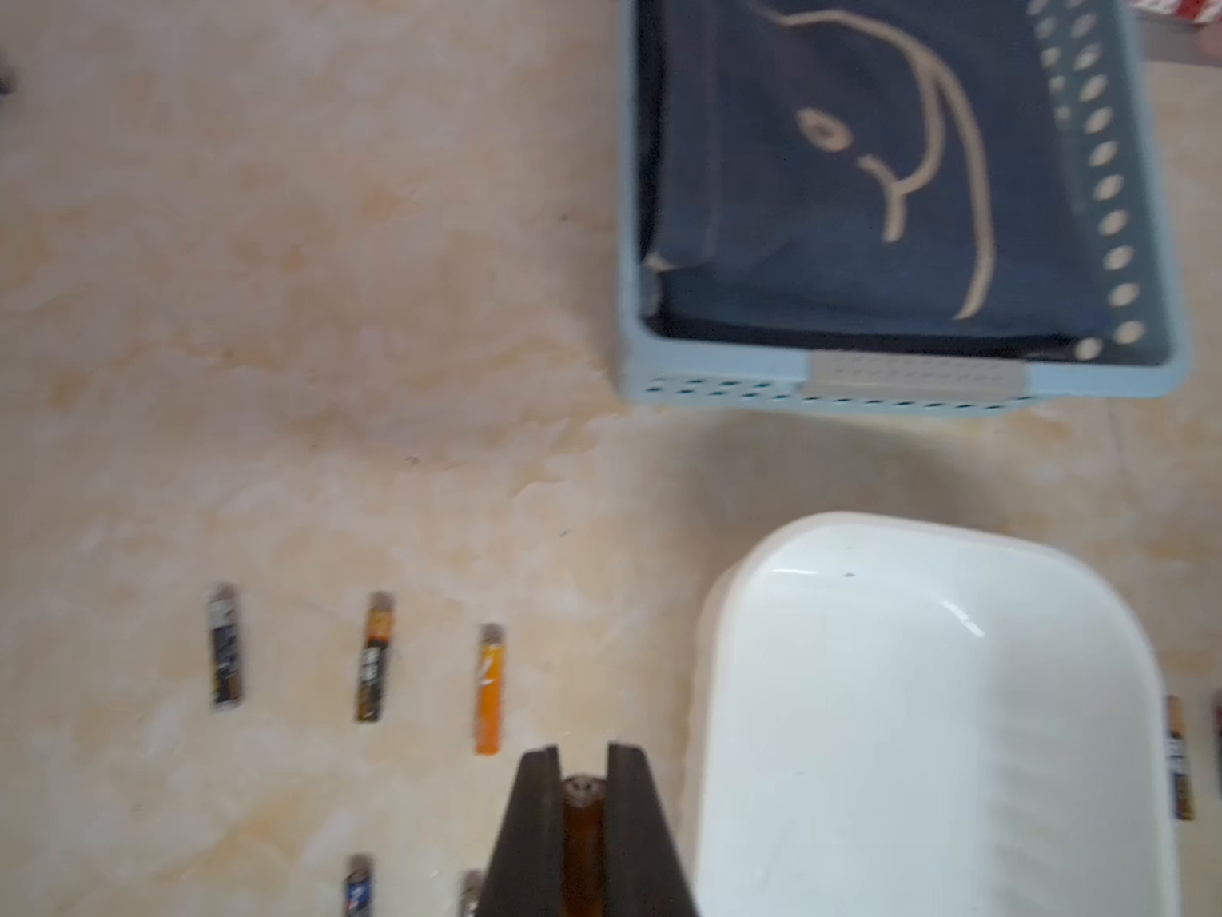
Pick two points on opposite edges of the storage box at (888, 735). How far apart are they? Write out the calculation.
Real size ~ 16.9 cm
Opposite edges: (691, 735), (1164, 735)
Apparent size = 1164 - 691 = 473 px
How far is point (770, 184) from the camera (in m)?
0.17
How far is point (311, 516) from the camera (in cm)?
24.6
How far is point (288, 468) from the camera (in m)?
0.25
